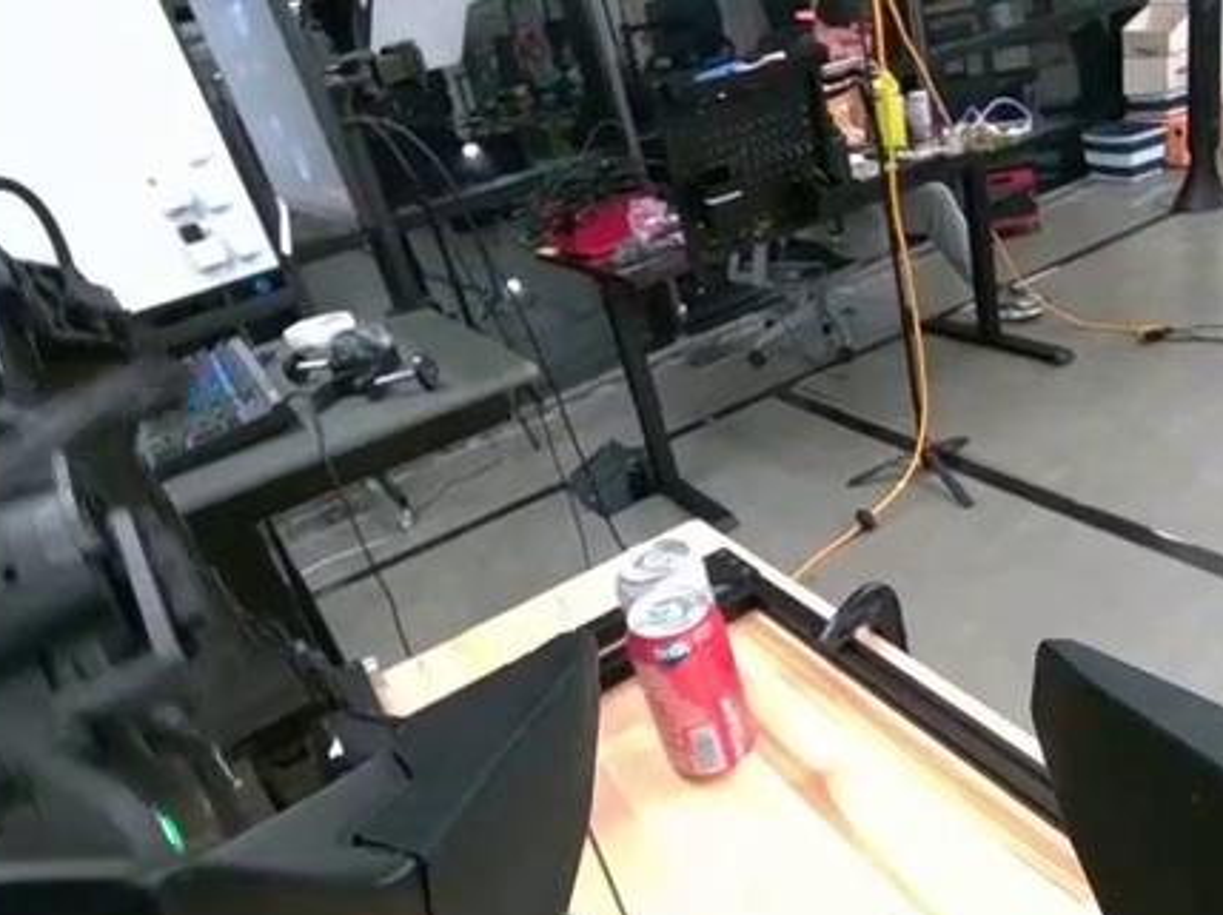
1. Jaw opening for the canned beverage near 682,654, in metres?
About 0.063 m
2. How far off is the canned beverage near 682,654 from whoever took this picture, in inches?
About 22.9 in
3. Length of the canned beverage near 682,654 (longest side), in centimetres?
About 13.2 cm
